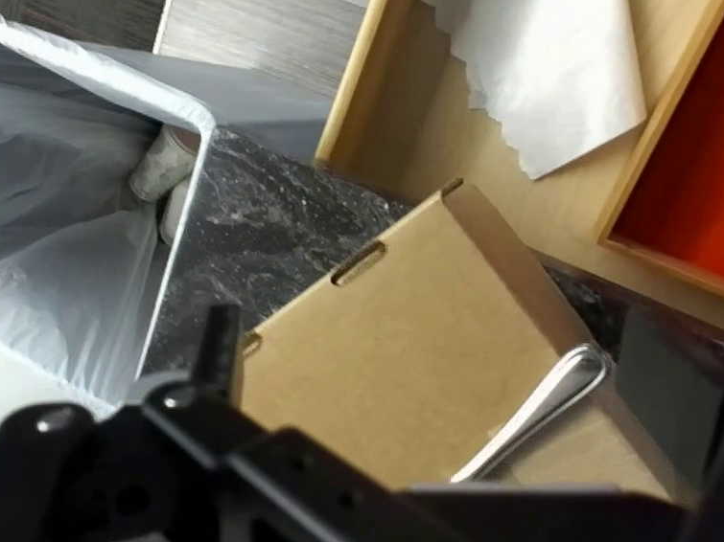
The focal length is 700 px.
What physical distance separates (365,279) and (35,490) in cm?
29.8

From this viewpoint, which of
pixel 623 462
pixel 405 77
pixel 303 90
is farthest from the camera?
pixel 303 90

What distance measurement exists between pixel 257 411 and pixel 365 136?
27.3 centimetres

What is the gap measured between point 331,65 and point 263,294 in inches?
36.64

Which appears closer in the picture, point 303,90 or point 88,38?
point 303,90

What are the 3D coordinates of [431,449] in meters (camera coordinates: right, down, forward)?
(0.037, 0.099, 0.395)

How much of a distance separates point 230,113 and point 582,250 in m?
0.38

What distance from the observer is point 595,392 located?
0.36 metres

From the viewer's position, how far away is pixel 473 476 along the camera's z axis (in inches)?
15.21

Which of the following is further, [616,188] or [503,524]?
[616,188]

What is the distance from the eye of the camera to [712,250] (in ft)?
1.78

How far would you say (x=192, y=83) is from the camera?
31.24 inches

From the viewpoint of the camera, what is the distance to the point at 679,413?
14.3 centimetres

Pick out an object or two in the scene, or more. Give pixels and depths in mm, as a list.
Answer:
- cardboard box (399, 361): 389 mm

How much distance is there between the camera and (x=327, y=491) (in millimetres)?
88

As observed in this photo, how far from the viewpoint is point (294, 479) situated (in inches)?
3.51

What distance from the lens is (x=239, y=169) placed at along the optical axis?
0.48 m

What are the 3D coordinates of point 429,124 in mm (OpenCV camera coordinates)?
(55, -122, 590)
